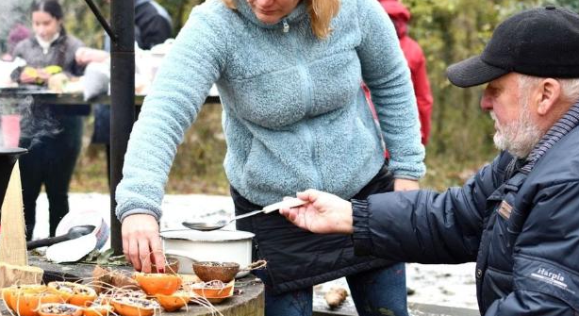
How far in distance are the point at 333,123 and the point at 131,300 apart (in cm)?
100

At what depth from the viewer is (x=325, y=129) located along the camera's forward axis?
3216 millimetres

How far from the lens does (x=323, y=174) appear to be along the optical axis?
3217 mm

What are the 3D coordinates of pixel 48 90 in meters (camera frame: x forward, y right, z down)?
(6.19, -1.48, -0.42)

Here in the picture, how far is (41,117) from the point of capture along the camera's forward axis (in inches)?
242

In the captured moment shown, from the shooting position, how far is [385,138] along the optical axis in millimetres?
3565

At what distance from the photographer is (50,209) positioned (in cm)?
713

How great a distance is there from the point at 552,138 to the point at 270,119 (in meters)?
0.99

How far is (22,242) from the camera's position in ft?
10.4

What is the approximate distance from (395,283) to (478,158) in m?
11.6

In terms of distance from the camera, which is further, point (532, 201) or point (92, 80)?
point (92, 80)

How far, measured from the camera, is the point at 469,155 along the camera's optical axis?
48.7ft

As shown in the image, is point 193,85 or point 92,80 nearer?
point 193,85

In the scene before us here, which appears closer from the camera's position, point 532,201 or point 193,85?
point 532,201

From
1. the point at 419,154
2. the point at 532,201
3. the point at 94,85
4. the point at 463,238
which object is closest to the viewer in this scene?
the point at 532,201

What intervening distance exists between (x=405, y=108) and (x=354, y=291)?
0.67 metres

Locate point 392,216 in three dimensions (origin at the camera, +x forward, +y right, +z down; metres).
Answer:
(2.96, 0.31, 0.17)

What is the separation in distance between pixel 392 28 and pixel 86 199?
7799 millimetres

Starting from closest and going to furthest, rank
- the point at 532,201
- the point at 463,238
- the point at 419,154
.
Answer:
the point at 532,201 → the point at 463,238 → the point at 419,154

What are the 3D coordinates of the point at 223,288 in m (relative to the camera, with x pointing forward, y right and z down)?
(2.70, -0.18, 0.35)

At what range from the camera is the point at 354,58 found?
10.8ft

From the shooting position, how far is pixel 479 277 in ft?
8.42

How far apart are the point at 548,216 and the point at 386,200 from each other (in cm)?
79
